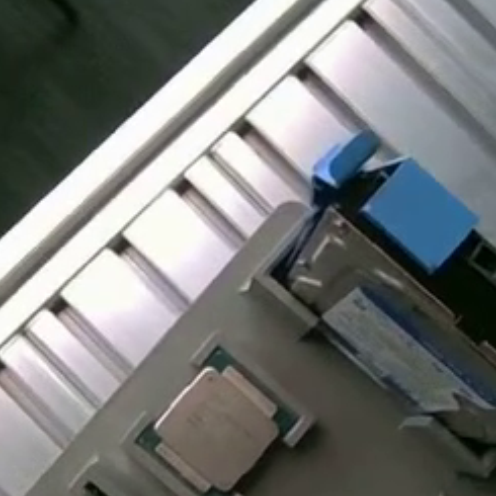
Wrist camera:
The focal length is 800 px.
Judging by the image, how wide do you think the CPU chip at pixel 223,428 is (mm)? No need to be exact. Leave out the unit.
44
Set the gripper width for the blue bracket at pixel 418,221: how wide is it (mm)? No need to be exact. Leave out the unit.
26
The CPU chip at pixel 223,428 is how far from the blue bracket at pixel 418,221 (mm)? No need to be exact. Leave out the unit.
157
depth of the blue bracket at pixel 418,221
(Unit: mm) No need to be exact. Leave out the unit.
211
